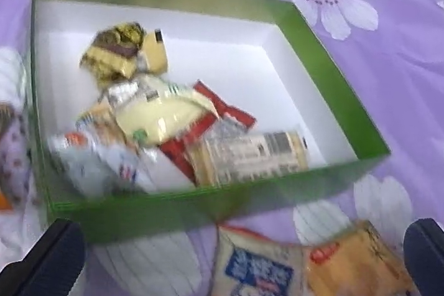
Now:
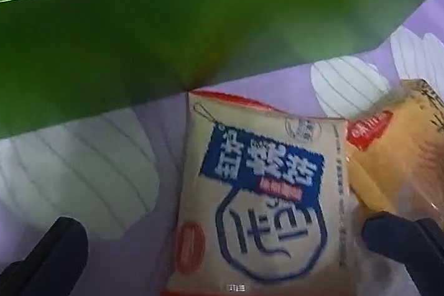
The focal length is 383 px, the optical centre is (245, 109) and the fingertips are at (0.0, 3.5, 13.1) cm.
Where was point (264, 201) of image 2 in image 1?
[257, 291]
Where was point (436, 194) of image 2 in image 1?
[363, 295]
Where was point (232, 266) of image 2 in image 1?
out of view
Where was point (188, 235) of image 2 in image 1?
out of view
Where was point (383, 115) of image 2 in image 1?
[334, 245]
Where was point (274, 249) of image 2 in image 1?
out of view
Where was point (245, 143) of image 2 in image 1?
[249, 258]
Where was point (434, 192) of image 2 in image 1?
[362, 294]
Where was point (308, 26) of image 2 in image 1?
[297, 183]
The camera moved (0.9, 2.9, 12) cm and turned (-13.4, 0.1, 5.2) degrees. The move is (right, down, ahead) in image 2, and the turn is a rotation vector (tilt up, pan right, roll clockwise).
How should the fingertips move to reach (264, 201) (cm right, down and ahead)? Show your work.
In image 1: (257, 291)
Lens distortion: too large to triangulate
Depth by eye ≈ 13.8 cm
Right of the camera = (x − centre x) × depth / focal length = (264 − 245) × 13.8 / 383 = 0.7 cm
Down from the camera = (y − centre y) × depth / focal length = (201 − 109) × 13.8 / 383 = 3.3 cm
From the fingertips = (right, down, depth) − fingertips = (0.7, 3.3, 13.8) − (0.0, 3.5, 13.1) = (0.7, -0.2, 0.7) cm
Would the fingertips close on that exact spot? maybe
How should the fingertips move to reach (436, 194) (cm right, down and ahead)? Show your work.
In image 1: (363, 295)
Lens distortion: significant, but it mostly cancels in the depth
Without the rotation = (363, 295) rotated by (13.4, -0.1, -5.2) degrees = (365, 184)
Shift in x = 365 − 436 = -71 px
Pixels from centre = 365 − 245 = 120 px
Depth = (focal length × move right − pixels from centre × move ahead) / shift = (383 × 0.9 − 120 × 12) / (-71) = (344.7 − 1440) / (-71) = -1095.3 / (-71) = 15.4 cm
Right of the camera ≈ 8.5 cm
Down from the camera ≈ 3.9 cm
From the fingertips = (right, down, depth) − fingertips = (8.5, 3.9, 15.4) − (0.0, 3.5, 13.1) = (8.5, 0.4, 2.3) cm
Would the fingertips close on that exact spot? no
